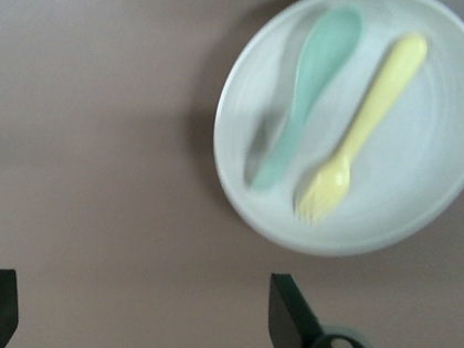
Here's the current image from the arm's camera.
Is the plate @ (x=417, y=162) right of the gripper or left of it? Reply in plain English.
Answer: The plate? right.
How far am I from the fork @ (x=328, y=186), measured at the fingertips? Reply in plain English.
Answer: roughly 21.9cm
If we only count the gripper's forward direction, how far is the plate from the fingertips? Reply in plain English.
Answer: Roughly 17.8cm.
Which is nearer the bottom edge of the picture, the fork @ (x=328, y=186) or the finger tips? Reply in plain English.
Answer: The finger tips are closer to the bottom edge than the fork @ (x=328, y=186).
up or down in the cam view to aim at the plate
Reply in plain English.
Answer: Camera frame says up.
